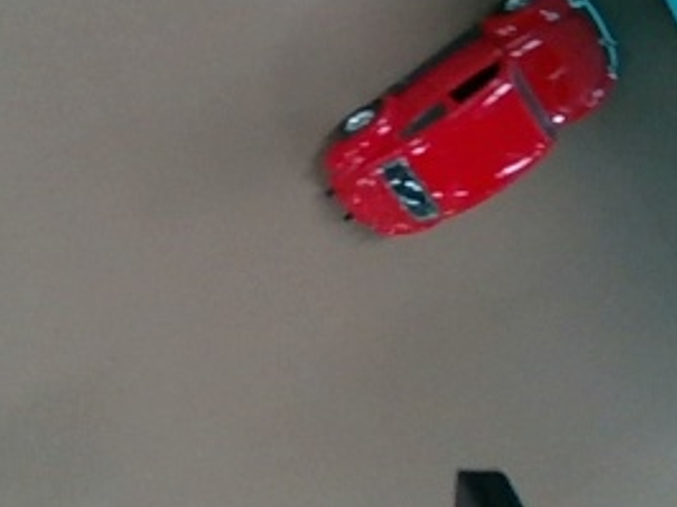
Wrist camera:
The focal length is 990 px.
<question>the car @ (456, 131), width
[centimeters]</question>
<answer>5.0 cm</answer>
